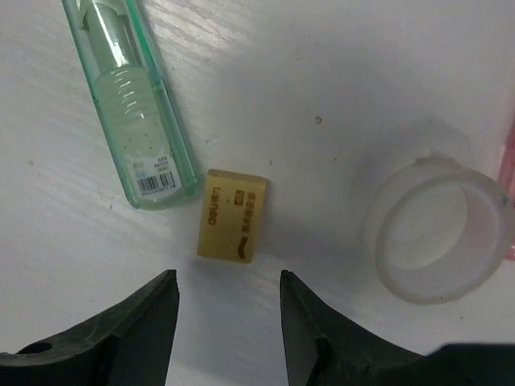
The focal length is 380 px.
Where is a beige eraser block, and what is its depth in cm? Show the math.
Pixel: (235, 195)
Endpoints: (223, 260), (238, 173)
Size in pixels = sqrt((238 - 223)^2 + (260 - 173)^2) = 88 px
Physical size: about 3.4 cm
Distance from the camera = focal length * physical size / size in pixels = 380 * 3.4 / 88 = 14.7 cm
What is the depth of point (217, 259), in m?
0.161
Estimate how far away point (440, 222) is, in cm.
15.2
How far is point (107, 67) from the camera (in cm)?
12.3
